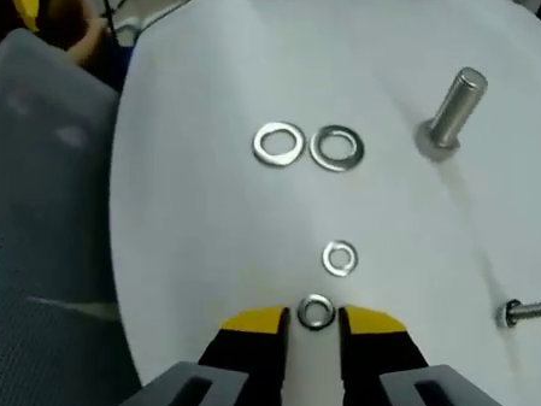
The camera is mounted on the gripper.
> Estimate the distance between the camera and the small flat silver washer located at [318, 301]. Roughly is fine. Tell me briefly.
I'd estimate 125 millimetres.
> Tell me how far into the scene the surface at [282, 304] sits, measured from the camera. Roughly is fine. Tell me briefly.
127 millimetres or so.
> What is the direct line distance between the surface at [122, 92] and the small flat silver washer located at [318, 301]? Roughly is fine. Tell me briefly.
About 280 millimetres apart.
